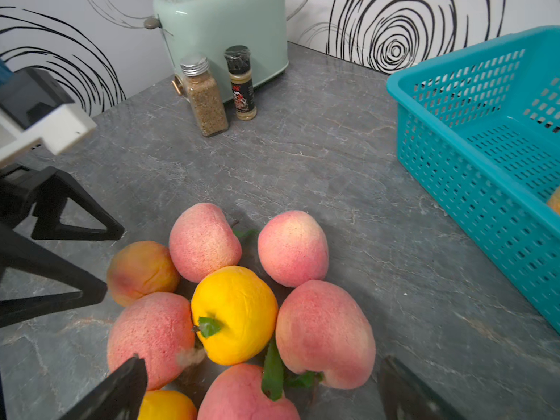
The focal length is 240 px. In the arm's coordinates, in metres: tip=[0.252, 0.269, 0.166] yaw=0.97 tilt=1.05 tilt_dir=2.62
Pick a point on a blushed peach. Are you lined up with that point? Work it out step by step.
Blushed peach: at (292, 242)
Spot straight below the gripper: (282, 358)
Gap right in the image ≈ 0.014 m
Gap up in the image ≈ 0.088 m
Image right, in the arm's axes = (cos(yaw), sin(yaw)) = (cos(0.97), sin(0.97)) = (0.565, 0.825)
Image up, in the arm's axes = (-sin(yaw), cos(yaw)) = (-0.825, 0.565)
Move = gap right × image right + gap up × image up = 0.014 × (0.565, 0.825) + 0.088 × (-0.825, 0.565) = (-0.065, 0.061) m
New position = tip + move = (0.252, 0.269) + (-0.065, 0.061) = (0.187, 0.330) m
Distance to move = √((-0.065)² + 0.061²) = 0.089 m
Lined up (within 0.02 m)? 0.089 ≥ 0.02, so no
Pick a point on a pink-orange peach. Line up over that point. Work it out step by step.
Pink-orange peach: at (326, 341)
Spot straight below the gripper: (282, 358)
Gap right in the image ≈ 0.033 m
Gap up in the image ≈ 0.009 m
Image right, in the arm's axes = (cos(yaw), sin(yaw)) = (cos(0.97), sin(0.97)) = (0.565, 0.825)
Image up, in the arm's axes = (-sin(yaw), cos(yaw)) = (-0.825, 0.565)
Move = gap right × image right + gap up × image up = 0.033 × (0.565, 0.825) + 0.009 × (-0.825, 0.565) = (0.011, 0.032) m
New position = tip + move = (0.252, 0.269) + (0.011, 0.032) = (0.263, 0.301) m
Distance to move = √(0.011² + 0.032²) = 0.034 m
Lined up before moving (within 0.02 m)? 0.034 ≥ 0.02, so no
